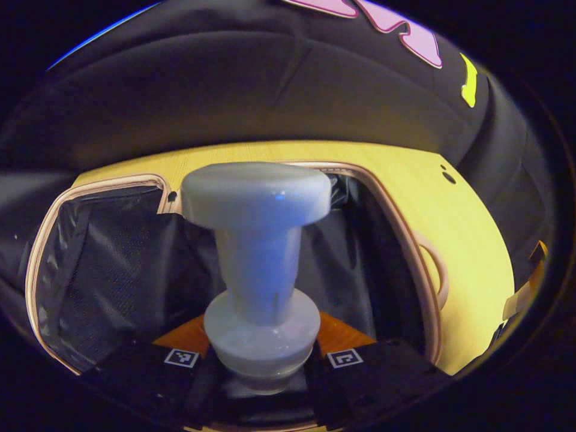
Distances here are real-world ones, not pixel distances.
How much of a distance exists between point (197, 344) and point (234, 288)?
0.052 metres

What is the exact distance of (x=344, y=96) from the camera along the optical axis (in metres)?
0.260

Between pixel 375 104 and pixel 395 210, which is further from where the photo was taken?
pixel 375 104

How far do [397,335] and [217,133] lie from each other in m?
0.415

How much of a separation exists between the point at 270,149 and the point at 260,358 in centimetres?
36.4

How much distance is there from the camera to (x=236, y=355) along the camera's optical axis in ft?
0.216

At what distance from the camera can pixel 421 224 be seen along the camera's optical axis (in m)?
0.296

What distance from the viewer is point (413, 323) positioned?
4.77 inches

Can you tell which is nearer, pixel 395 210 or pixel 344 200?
pixel 395 210

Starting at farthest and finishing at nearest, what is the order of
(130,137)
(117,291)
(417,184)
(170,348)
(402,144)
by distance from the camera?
(402,144), (417,184), (130,137), (117,291), (170,348)

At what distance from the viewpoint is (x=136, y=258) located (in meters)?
0.144

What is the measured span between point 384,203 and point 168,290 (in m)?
0.220

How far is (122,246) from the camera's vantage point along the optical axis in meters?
0.148

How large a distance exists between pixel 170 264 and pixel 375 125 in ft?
1.479

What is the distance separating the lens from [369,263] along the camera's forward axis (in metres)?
0.193

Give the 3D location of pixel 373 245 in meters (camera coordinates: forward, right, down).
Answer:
(0.193, 0.092, 0.035)

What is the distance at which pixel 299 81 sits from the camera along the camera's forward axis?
218mm

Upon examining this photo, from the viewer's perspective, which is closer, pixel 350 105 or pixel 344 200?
pixel 344 200

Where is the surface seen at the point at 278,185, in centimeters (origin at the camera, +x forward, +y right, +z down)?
(5.1, -0.2, -0.9)

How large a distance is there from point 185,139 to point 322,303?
0.358 meters

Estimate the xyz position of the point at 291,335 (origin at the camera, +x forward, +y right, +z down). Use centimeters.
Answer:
(7.6, 0.3, 6.4)

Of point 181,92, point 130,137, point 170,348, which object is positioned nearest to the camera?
point 170,348

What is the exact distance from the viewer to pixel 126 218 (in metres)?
0.169
